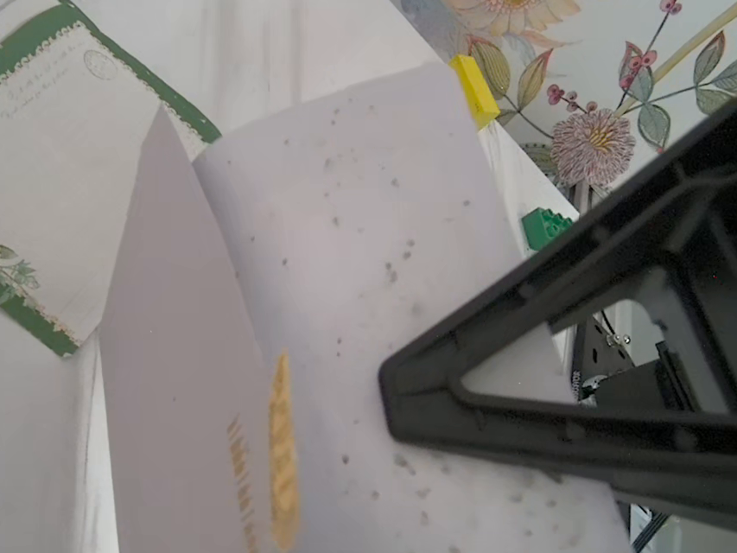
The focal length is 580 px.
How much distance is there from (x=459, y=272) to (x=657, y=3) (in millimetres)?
618

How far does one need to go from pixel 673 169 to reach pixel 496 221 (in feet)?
0.10

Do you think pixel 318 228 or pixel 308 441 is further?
pixel 318 228

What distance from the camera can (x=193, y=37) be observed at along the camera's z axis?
39.6 cm

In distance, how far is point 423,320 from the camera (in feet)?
0.37

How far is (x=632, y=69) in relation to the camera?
668 mm

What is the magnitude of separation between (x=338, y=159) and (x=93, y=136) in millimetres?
221

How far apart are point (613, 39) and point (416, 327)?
0.63m

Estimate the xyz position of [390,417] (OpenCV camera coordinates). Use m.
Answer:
(0.003, 0.024, 0.104)

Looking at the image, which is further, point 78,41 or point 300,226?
point 78,41

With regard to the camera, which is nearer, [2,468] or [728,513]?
[728,513]

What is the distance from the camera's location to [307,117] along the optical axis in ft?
0.47

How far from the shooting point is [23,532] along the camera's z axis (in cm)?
19.9

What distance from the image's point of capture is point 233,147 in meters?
0.14

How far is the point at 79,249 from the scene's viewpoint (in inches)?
10.49

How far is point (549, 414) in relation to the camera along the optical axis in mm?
98

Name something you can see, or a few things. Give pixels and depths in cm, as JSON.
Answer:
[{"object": "letter paper", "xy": [349, 274], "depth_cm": 12.1}, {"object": "green-bordered envelope", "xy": [9, 192], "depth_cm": 25.5}]

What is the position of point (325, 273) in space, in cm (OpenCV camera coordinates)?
(-1.0, 0.0, 12.3)
